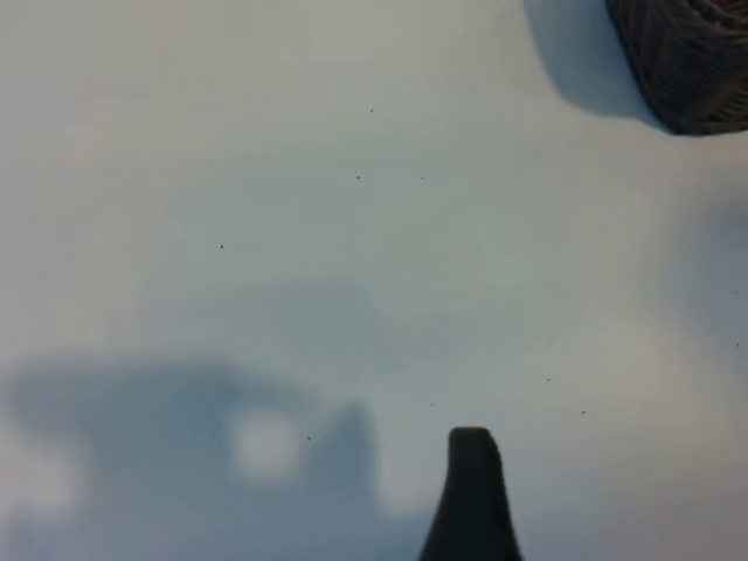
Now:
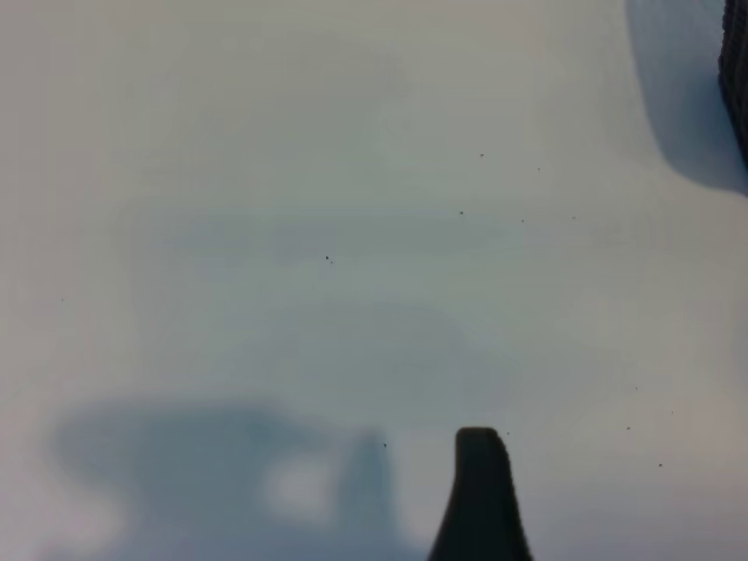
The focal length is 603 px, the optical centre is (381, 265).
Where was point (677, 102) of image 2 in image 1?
[565, 29]
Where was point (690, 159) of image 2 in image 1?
[583, 88]
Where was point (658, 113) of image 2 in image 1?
[548, 44]
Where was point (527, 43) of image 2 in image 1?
out of view
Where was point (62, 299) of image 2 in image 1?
out of view
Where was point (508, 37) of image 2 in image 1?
out of view
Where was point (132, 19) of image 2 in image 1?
out of view
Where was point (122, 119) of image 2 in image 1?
out of view
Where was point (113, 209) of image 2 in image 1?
out of view
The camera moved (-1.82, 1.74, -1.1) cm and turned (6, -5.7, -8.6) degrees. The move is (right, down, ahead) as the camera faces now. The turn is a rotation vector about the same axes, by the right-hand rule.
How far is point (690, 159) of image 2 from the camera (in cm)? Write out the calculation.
Same point in image 1: (583, 88)
Lens distortion: small
Corrected for the turn = (583, 88) rotated by (-6, 5.7, 8.6) degrees = (667, 186)
Parallax in y = 186 - 159 = 27 px
Pixels from centre = 186 - 265 = -79 px
Depth = (focal length * move down - pixels from centre * move ahead) / parallax = (603 * 1.74 - (-79) * (-1.1)) / 27 = (1049.22 - 86.9) / 27 = 962.32 / 27 = 35.6 cm
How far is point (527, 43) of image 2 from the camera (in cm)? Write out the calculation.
Same point in image 1: out of view, so can't triangulate
Estimated depth ~ 41.3 cm
